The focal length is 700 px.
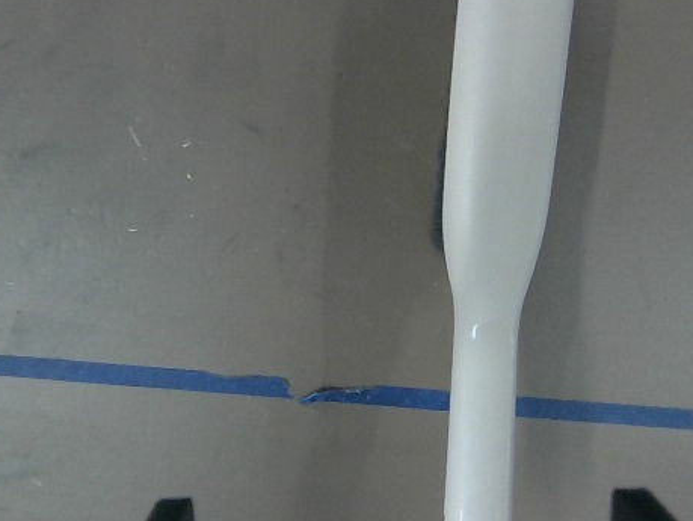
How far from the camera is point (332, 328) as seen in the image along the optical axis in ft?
1.015

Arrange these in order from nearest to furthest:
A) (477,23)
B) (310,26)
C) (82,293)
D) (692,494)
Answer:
1. (477,23)
2. (310,26)
3. (82,293)
4. (692,494)

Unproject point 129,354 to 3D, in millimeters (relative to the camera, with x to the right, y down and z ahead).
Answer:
(-96, 42, 311)

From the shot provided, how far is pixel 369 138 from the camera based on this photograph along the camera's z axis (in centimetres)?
29.3

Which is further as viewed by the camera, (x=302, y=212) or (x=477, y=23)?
(x=302, y=212)

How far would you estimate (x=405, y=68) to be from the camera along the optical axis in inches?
11.30

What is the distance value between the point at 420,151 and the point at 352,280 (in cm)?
6.2

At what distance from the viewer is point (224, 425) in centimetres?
31.8

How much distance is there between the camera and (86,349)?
31.1cm

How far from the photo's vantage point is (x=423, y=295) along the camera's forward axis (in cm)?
30.7

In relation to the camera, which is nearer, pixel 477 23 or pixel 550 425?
pixel 477 23

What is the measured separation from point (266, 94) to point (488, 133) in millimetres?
98

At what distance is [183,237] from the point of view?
301 mm

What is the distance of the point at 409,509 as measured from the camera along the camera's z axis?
32.8 cm

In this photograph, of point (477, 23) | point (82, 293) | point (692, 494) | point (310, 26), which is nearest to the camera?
point (477, 23)

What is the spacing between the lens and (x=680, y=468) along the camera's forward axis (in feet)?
1.064

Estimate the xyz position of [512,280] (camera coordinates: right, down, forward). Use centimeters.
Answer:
(5.9, 0.7, 25.1)

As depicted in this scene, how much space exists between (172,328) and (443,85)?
0.512 feet

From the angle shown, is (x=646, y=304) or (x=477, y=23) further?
(x=646, y=304)

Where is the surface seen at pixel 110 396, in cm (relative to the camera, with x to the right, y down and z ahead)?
(-10.6, 6.1, 31.5)

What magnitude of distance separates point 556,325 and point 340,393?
0.100 metres

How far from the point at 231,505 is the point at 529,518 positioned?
0.139m

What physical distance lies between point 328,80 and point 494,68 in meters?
0.078
